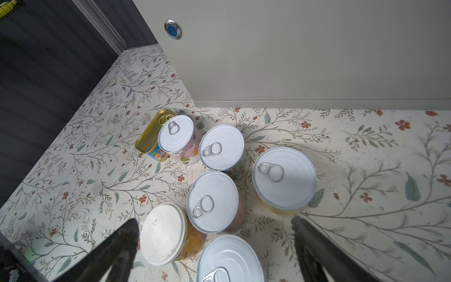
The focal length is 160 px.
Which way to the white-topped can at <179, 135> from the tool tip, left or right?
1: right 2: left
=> 2
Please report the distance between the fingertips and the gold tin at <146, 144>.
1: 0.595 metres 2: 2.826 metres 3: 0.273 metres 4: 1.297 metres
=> 3
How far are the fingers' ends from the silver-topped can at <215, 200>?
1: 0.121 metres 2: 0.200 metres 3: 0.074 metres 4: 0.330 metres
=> 1
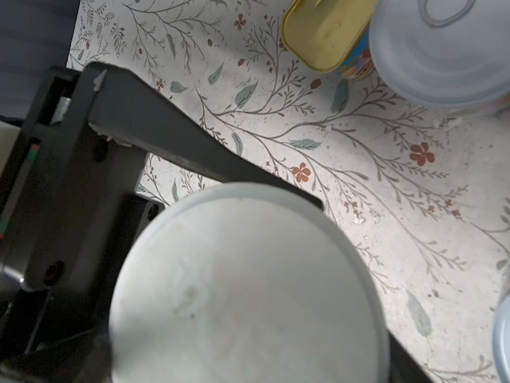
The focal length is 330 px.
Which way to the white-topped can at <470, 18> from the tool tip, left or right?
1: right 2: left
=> 1
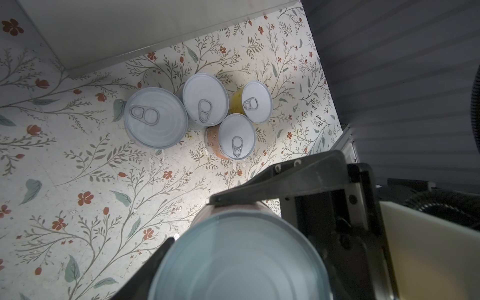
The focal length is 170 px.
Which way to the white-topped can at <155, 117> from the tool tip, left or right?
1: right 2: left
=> 2
